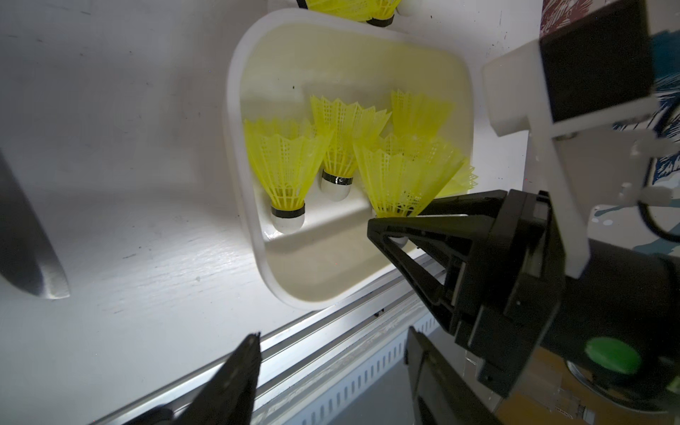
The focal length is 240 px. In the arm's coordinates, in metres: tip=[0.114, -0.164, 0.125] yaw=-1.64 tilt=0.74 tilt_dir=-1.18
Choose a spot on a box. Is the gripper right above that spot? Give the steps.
Box: at (236, 109)
Where the gripper would land: (281, 292)
Error right in the picture ~ -0.017 m
Error up in the picture ~ 0.089 m
Picture right, in the arm's axes = (cos(yaw), sin(yaw)) = (cos(-1.64), sin(-1.64)) = (-0.069, -0.998)
Picture up, in the arm's axes = (-sin(yaw), cos(yaw)) = (0.998, -0.069)
Move = error right * picture right + error up * picture up = -0.017 * (-0.069, -0.998) + 0.089 * (0.998, -0.069) = (0.090, 0.011) m
Goal = tip + move = (0.114, -0.164) + (0.090, 0.011) = (0.204, -0.153) m
Length of the move = sqrt(0.090**2 + 0.011**2) = 0.091 m
Lined up (within 0.02 m)? 0.091 >= 0.02, so no
